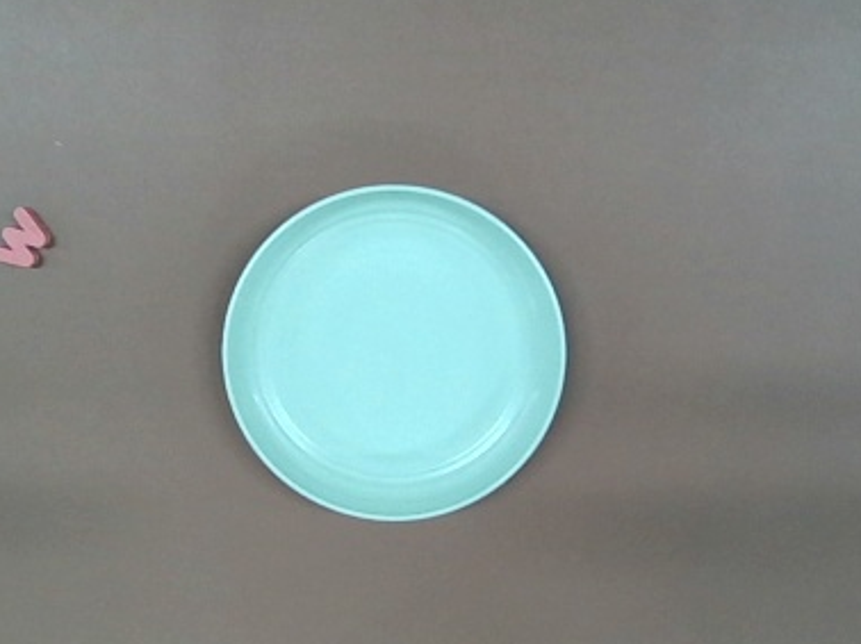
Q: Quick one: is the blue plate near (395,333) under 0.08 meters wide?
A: nope
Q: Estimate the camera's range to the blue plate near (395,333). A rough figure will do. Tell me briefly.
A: I'd estimate 0.53 meters.
